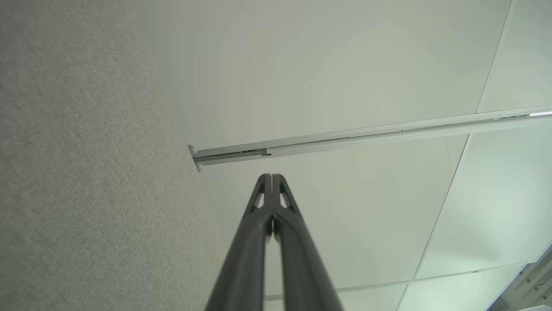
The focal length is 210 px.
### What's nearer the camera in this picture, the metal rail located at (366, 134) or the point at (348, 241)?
the metal rail located at (366, 134)

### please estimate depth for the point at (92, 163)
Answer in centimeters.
approximately 16.8 cm

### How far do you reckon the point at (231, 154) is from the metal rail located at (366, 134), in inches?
approximately 19.2 in

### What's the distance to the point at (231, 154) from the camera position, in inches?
approximately 30.4 in

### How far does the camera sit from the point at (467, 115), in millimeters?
approximately 673 mm

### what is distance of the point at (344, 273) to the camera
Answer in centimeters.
approximately 113.3 cm

